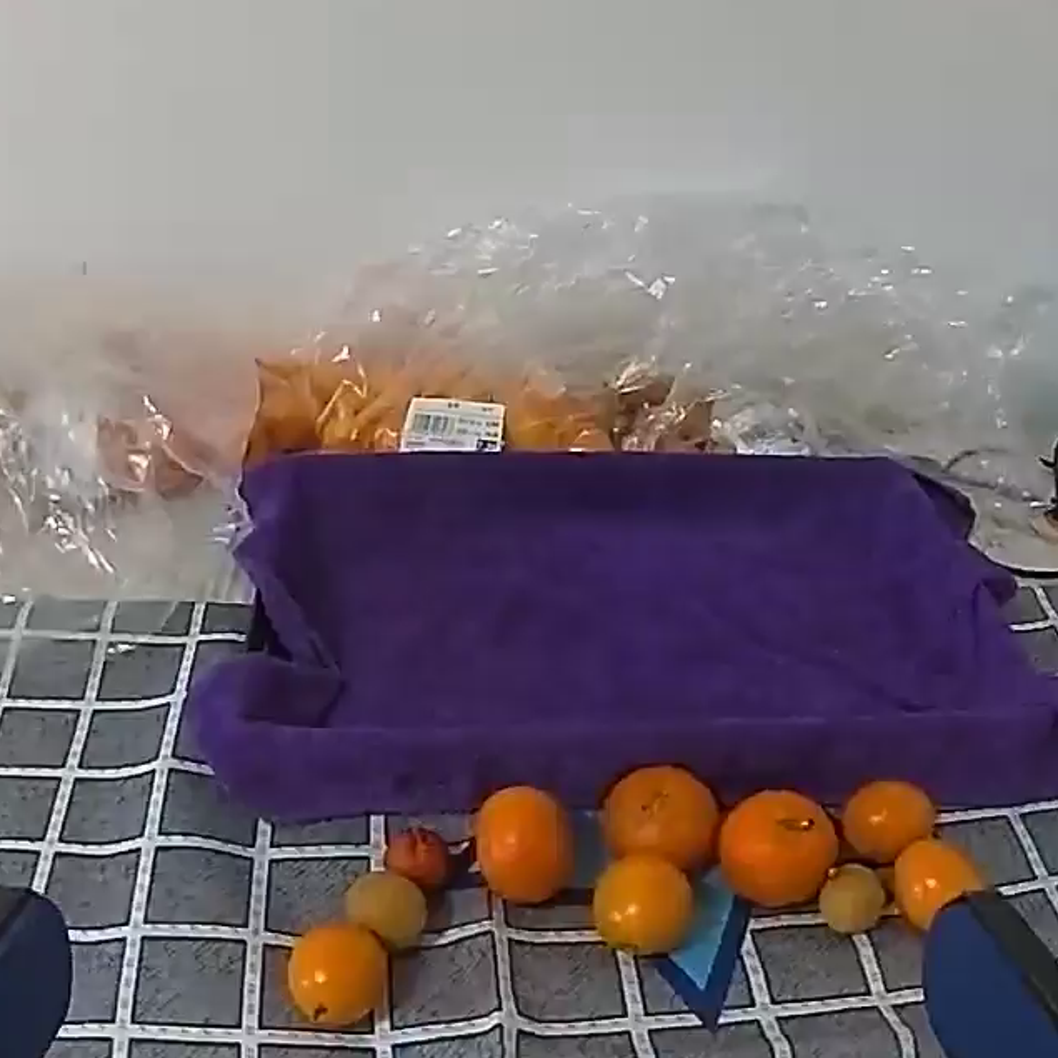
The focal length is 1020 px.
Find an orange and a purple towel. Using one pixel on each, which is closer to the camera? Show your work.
Orange: pixel (778, 843), depth ≈ 32.8 cm
Purple towel: pixel (565, 625), depth ≈ 46.1 cm
Depths: 32.8 < 46.1
Closer to the camera: orange
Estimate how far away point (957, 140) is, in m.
0.57
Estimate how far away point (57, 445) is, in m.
0.49
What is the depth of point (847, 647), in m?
0.45
